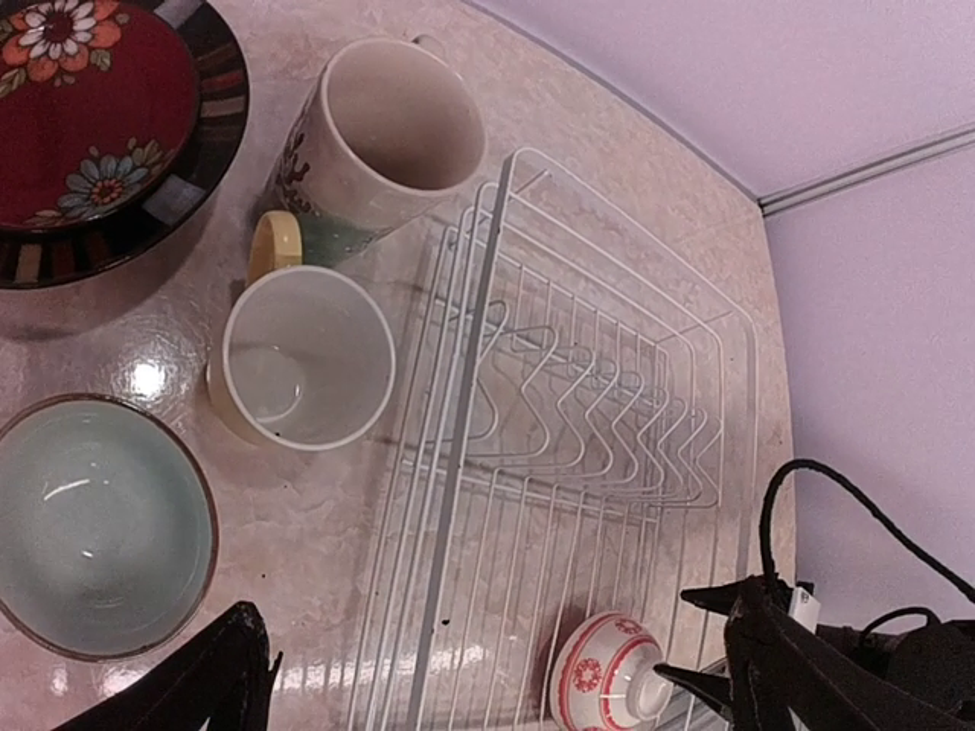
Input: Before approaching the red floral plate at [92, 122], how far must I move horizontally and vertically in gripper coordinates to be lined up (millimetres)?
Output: left by 211, up by 111
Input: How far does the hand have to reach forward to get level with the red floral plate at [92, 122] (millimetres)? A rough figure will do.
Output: 185
